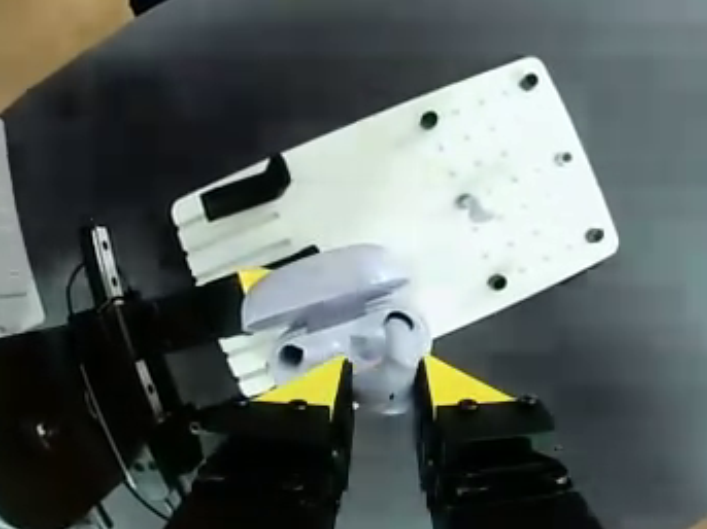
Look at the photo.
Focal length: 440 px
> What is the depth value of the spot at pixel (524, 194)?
28.3 cm.
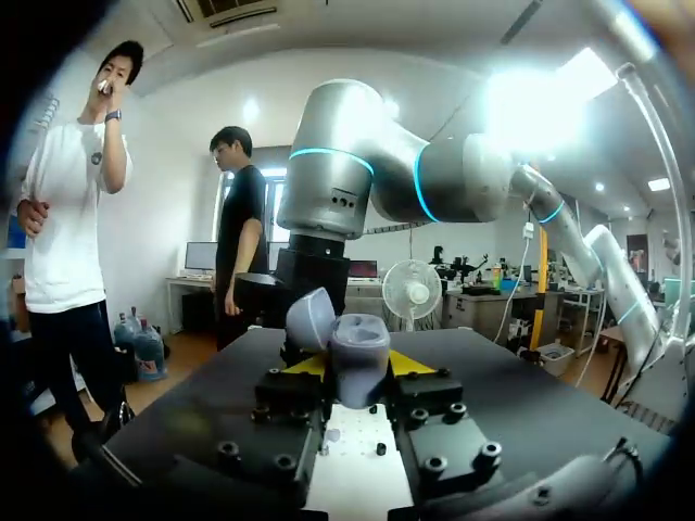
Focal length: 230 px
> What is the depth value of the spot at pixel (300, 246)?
21.3 cm.
